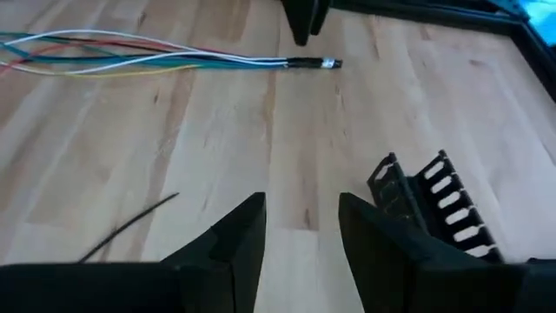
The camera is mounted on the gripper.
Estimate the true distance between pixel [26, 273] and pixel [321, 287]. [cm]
19.8 centimetres.
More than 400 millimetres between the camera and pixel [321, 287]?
No.
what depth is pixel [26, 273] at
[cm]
3.3 centimetres.
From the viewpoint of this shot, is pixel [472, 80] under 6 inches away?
No.
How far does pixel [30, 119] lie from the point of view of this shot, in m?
0.248 metres.
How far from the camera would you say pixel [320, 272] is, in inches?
8.2 inches.
